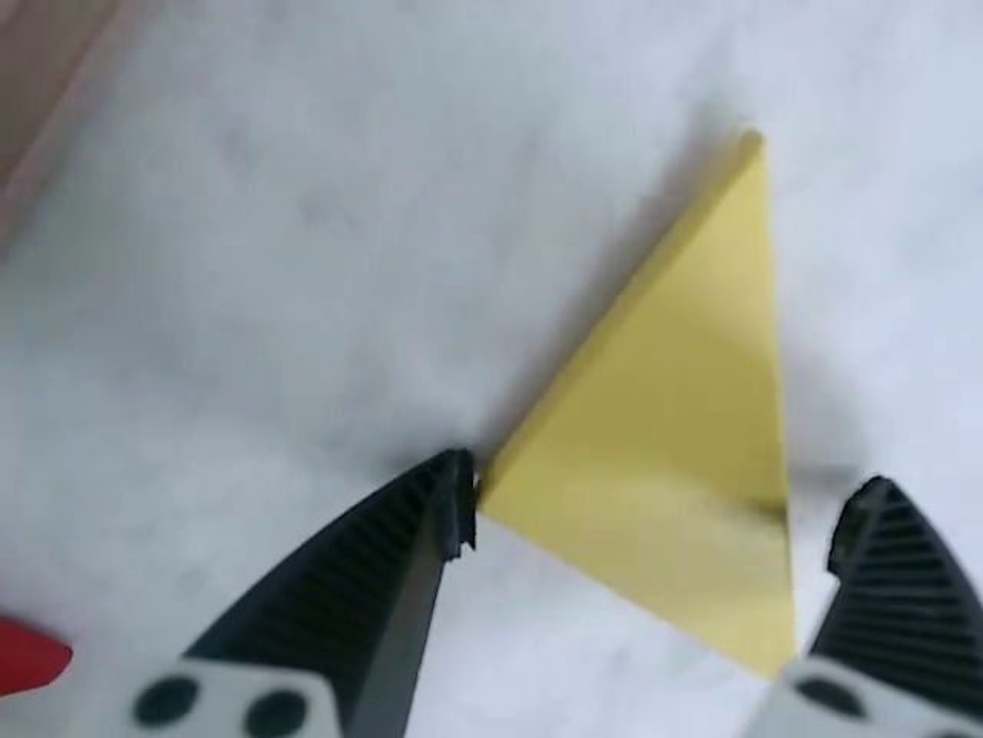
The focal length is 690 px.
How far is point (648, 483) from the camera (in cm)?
11.4
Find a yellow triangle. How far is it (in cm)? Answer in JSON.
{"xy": [642, 469], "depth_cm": 11.3}
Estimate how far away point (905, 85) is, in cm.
9.1
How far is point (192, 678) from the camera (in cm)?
7.6
